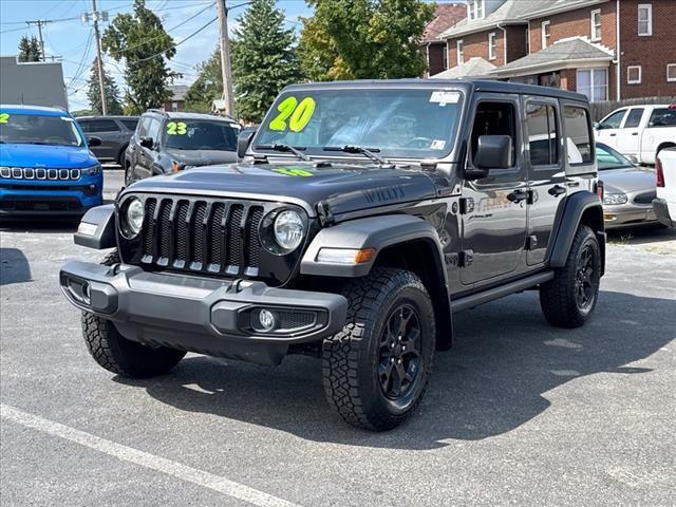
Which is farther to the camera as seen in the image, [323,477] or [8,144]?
[8,144]

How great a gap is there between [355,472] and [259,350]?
0.78 metres

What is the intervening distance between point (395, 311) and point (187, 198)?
1.28 metres

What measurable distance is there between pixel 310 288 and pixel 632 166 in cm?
1069

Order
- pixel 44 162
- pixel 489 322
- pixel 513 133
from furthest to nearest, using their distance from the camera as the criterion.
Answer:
pixel 44 162 → pixel 489 322 → pixel 513 133

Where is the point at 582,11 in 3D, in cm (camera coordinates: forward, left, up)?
(4184, -1167, 1157)

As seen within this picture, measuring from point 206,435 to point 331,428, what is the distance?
681mm

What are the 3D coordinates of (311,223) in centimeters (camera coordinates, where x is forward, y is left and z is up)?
(442, 14, 15)

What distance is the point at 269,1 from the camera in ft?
165

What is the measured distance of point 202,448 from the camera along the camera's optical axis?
455 centimetres

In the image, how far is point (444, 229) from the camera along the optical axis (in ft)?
17.7

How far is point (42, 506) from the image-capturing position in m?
3.88

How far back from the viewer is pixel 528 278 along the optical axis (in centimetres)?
652

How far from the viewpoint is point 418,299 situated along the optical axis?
482 centimetres

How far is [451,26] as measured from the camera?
5759 cm

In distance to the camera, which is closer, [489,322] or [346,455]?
[346,455]

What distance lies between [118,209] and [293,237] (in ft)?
3.99

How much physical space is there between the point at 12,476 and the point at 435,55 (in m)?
54.2

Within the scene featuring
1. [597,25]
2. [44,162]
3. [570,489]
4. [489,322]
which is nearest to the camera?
[570,489]

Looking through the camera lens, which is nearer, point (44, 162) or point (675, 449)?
point (675, 449)

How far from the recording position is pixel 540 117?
6691 mm

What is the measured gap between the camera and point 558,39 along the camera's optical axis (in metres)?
43.7

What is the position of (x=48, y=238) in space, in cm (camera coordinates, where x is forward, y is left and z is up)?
(1257, 416, 22)
